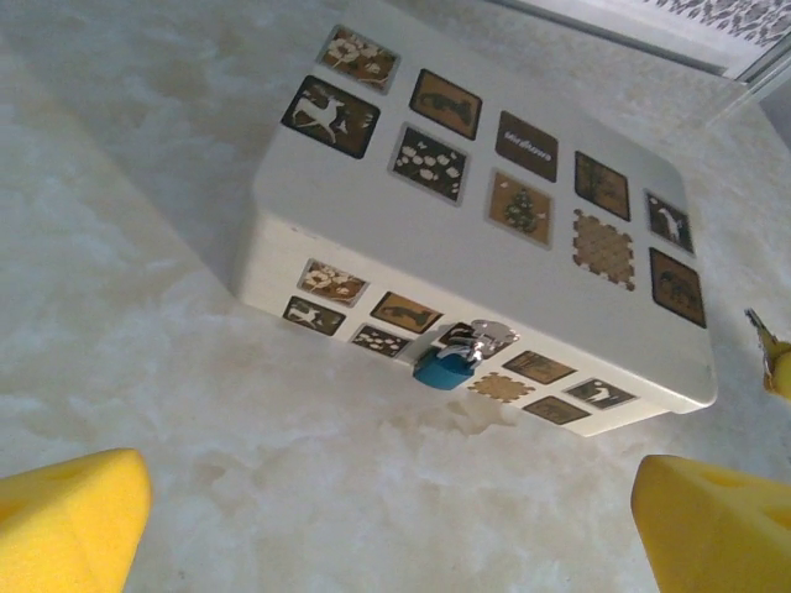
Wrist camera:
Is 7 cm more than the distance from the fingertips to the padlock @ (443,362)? nope
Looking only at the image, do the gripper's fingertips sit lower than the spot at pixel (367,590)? nope
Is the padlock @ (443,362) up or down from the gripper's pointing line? down
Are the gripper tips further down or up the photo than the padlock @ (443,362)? down
